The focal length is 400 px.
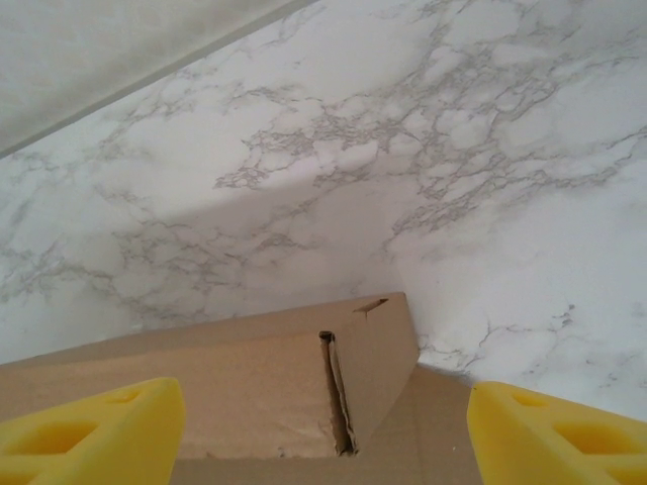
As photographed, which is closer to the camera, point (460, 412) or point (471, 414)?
point (471, 414)

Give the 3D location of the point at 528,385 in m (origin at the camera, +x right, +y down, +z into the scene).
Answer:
(0.138, 0.094, 0.266)

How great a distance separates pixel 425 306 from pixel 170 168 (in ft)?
1.053

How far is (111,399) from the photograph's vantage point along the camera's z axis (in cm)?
7.8

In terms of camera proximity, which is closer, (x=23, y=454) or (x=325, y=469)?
(x=23, y=454)

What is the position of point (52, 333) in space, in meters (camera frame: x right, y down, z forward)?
(-0.330, 0.107, 0.479)

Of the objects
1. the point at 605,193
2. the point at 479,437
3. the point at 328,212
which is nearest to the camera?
the point at 479,437

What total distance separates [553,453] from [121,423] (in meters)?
0.071

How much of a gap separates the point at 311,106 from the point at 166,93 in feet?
0.685

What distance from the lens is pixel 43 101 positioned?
0.547 metres

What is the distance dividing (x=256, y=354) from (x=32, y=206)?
546 mm

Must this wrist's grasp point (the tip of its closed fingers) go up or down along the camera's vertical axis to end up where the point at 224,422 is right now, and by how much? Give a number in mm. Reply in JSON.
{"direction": "down", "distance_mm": 40}

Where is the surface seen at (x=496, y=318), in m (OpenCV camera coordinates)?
(0.124, 0.052, 0.282)

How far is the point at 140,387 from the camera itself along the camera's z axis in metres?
0.084

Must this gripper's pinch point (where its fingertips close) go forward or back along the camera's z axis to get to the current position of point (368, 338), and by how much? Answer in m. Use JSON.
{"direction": "forward", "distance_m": 0.104}

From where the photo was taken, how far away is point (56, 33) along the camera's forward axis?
44.6 centimetres

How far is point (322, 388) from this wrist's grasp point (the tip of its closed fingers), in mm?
64

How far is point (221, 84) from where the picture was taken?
44.4 cm

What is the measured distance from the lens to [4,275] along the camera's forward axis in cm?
54.6

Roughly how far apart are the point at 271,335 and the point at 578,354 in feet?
0.695

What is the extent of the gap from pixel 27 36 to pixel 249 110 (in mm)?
272

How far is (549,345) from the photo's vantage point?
0.873 feet

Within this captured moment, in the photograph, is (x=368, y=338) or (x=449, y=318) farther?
(x=449, y=318)

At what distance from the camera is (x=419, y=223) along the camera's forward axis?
12.57 inches

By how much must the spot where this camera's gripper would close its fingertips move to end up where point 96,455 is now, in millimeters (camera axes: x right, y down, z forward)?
(-36, -4, -32)

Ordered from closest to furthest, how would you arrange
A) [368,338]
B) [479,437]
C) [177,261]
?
1. [479,437]
2. [368,338]
3. [177,261]

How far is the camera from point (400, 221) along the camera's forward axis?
326 millimetres
